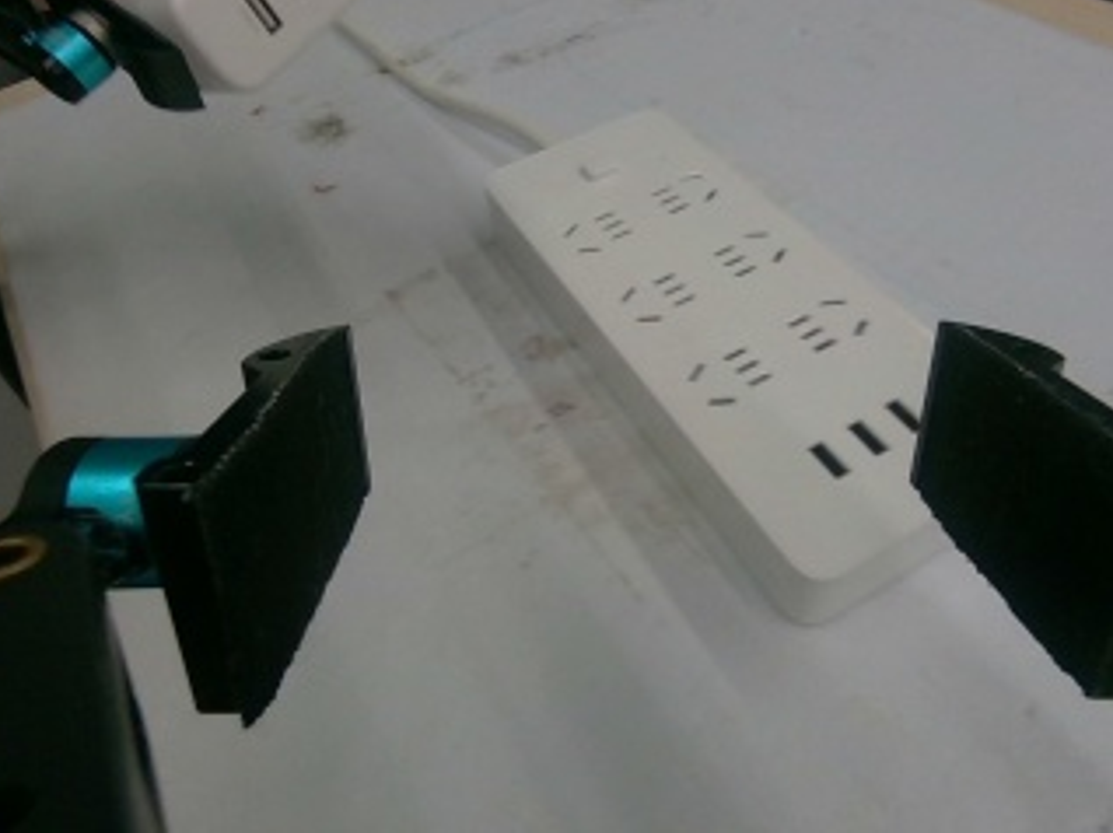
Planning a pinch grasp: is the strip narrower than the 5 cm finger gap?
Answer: nope
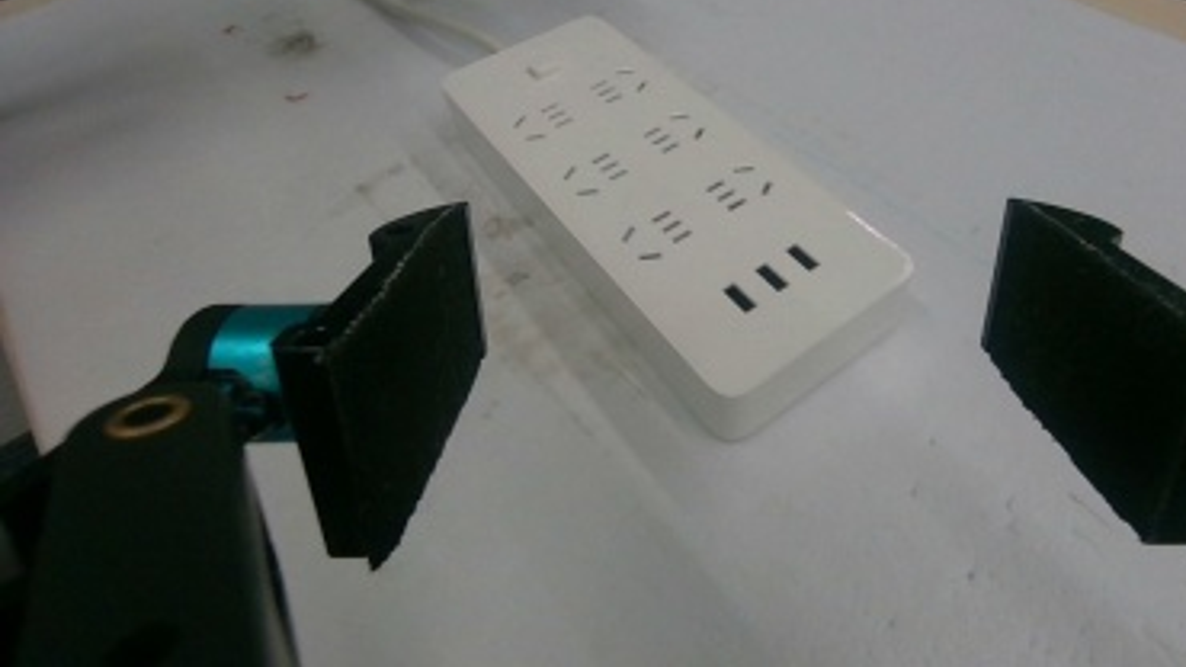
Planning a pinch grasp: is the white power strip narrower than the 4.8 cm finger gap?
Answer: nope
